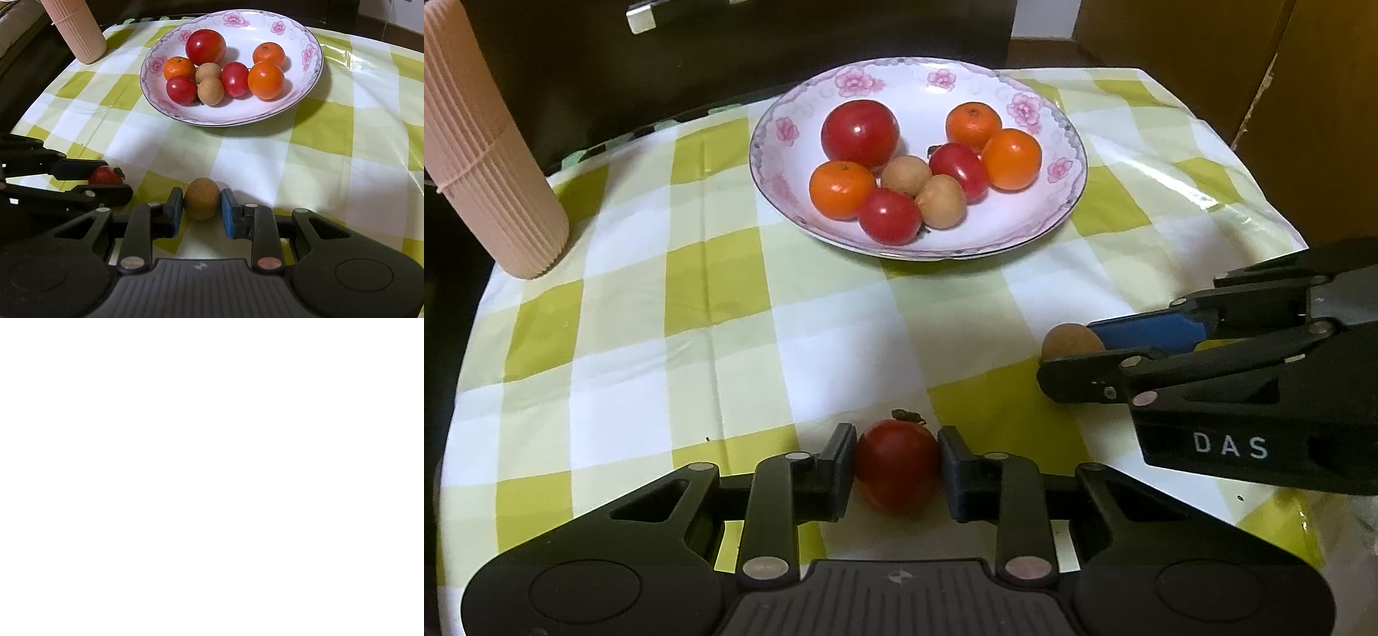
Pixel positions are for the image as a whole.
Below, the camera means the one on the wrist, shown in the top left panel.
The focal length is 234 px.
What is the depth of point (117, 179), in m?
0.185
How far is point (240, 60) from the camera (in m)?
0.247
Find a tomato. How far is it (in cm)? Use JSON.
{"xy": [104, 175], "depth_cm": 18.0}
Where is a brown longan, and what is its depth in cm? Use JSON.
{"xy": [202, 198], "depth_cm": 13.8}
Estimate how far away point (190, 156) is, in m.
0.204
